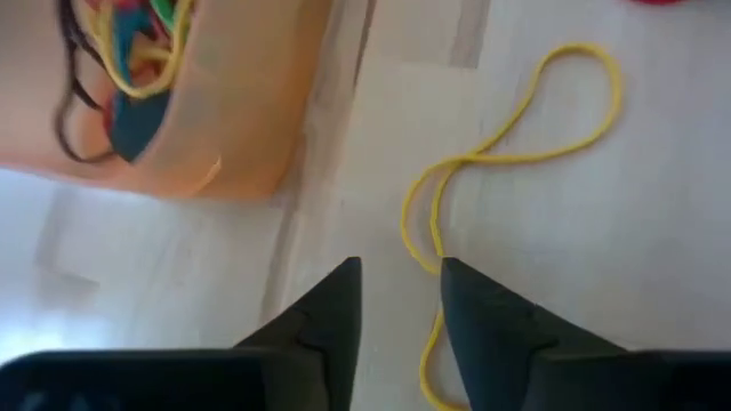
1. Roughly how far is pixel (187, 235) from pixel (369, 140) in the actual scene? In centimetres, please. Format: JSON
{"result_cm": 8.2}
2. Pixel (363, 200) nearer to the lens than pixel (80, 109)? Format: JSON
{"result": true}
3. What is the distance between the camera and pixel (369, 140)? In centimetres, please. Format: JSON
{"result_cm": 13.6}
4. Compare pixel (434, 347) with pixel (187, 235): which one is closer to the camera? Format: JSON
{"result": "pixel (434, 347)"}
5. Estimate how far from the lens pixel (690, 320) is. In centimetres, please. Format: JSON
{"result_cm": 10.5}
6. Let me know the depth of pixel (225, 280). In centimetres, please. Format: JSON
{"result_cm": 14.1}
